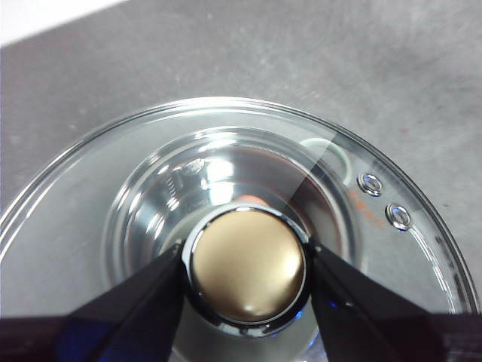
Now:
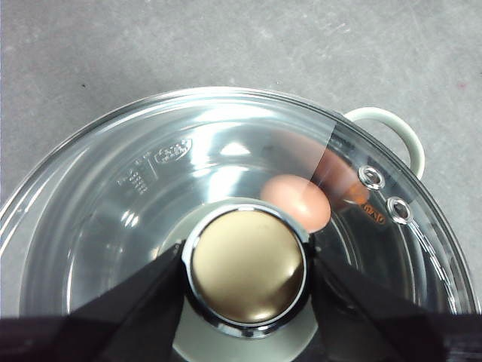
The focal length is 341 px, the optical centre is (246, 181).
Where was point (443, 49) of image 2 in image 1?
[389, 106]
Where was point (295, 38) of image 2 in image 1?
[279, 101]
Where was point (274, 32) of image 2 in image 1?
[264, 97]
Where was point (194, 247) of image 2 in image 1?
moved
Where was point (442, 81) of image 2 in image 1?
[389, 128]
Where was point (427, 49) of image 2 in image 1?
[377, 106]
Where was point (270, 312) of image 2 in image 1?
moved
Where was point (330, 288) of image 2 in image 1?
on the gripper
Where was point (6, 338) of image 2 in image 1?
on the gripper
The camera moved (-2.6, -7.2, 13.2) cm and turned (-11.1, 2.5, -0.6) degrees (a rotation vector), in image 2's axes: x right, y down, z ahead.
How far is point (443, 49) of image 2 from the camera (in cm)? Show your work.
In image 1: (389, 106)
Lens distortion: small
Corrected for the turn = (389, 106) rotated by (11.1, -2.5, 0.6) degrees = (381, 36)
Disparity in x = 381 − 443 = -62 px
Pixels from centre = 381 − 246 = 135 px
Depth = (focal length × move right − pixels from centre × move ahead) ÷ disparity = (341 × (-2.6) − 135 × 13.2) ÷ (-62) = (-886.6 − 1782) ÷ (-62) = -2668.6 ÷ (-62) = 43.0 cm
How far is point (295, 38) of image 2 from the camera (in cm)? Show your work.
In image 1: (279, 101)
Lens distortion: small
Corrected for the turn = (279, 101) rotated by (11.1, -2.5, 0.6) degrees = (267, 28)
Disparity in x = 267 − 295 = -28 px
Pixels from centre = 267 − 246 = 21 px
Depth = (focal length × move right − pixels from centre × move ahead) ÷ disparity = (341 × (-2.6) − 21 × 13.2) ÷ (-28) = (-886.6 − 277.2) ÷ (-28) = -1163.8 ÷ (-28) = 41.6 cm
